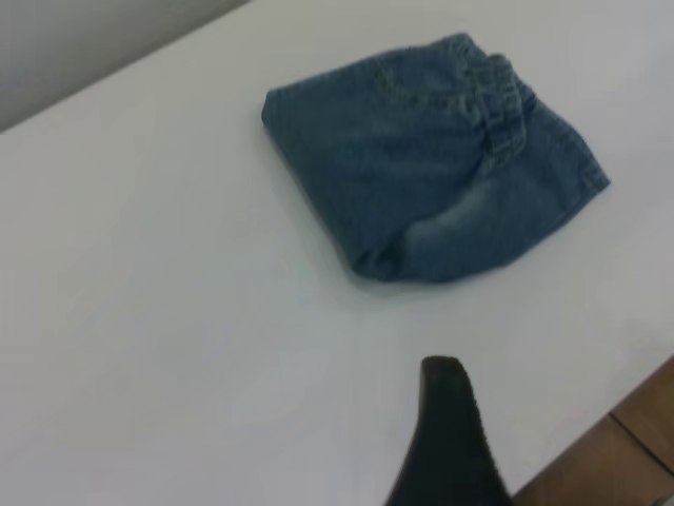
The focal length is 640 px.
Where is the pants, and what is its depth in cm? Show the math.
Position in the image: (421, 158)
Endpoints: (321, 220), (531, 88)
Size in pixels = sqrt((531 - 321)^2 + (220 - 88)^2) = 248 px
Real size ≈ 24.6 cm
Depth = focal length * real size / size in pixels = 640 * 24.6 / 248 = 63.5 cm
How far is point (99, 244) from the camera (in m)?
0.611
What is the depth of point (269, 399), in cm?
54.1
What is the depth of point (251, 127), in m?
0.668
